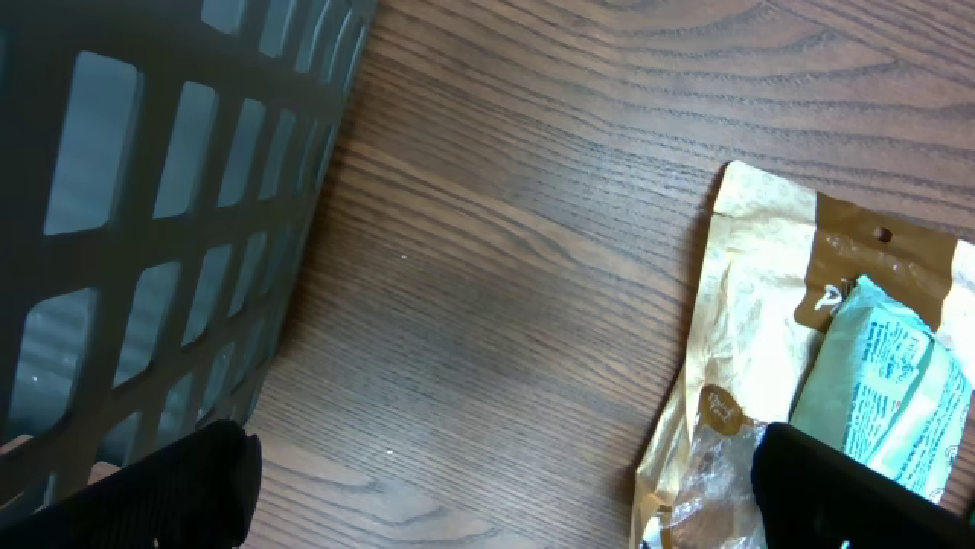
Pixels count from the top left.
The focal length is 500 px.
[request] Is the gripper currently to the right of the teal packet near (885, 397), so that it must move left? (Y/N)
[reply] N
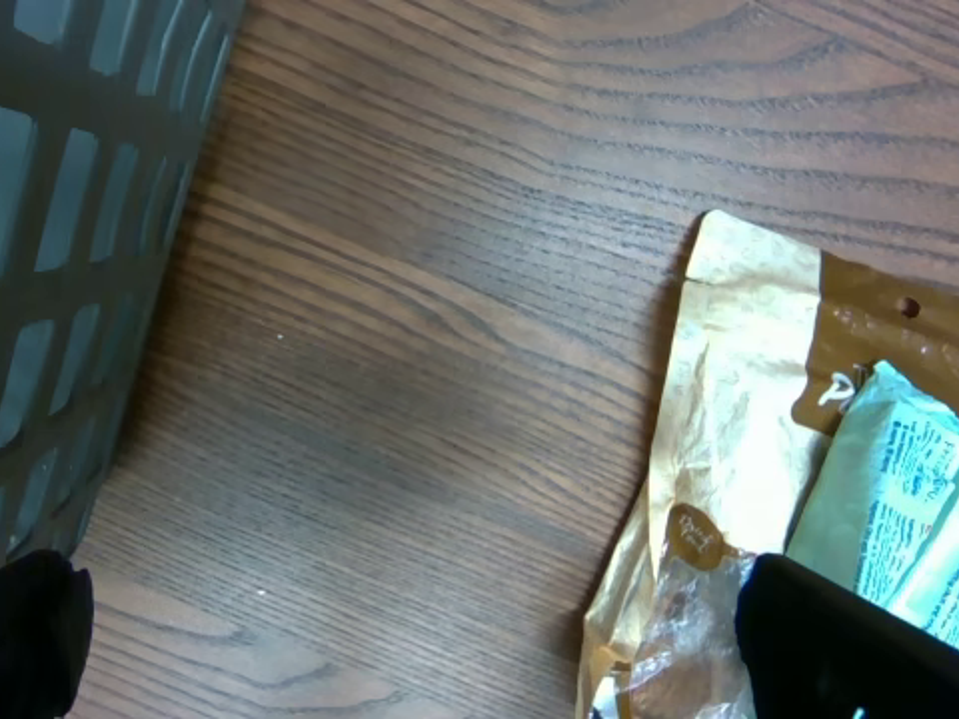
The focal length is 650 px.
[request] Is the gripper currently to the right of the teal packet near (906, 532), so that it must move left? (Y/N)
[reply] N
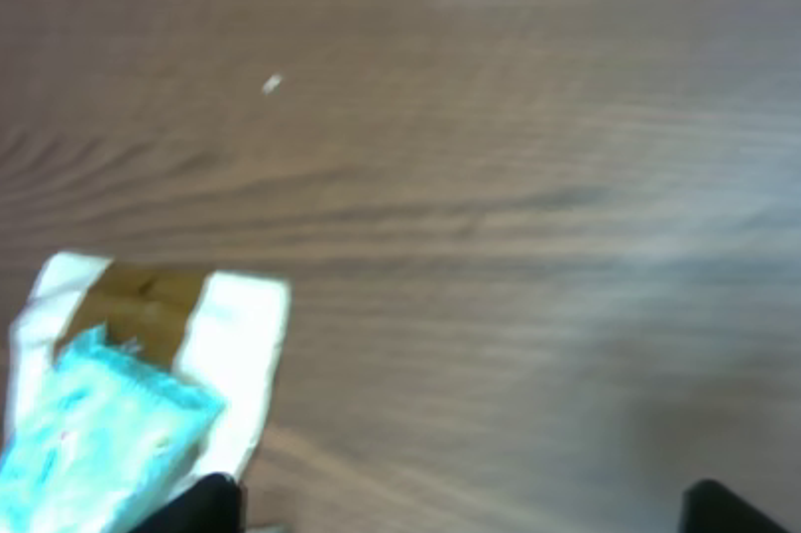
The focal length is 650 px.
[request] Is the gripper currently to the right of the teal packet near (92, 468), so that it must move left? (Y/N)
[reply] Y
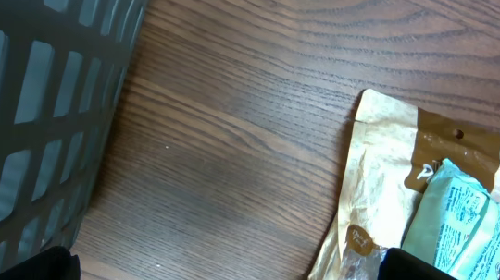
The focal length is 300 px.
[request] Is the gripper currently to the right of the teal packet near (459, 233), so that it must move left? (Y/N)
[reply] N
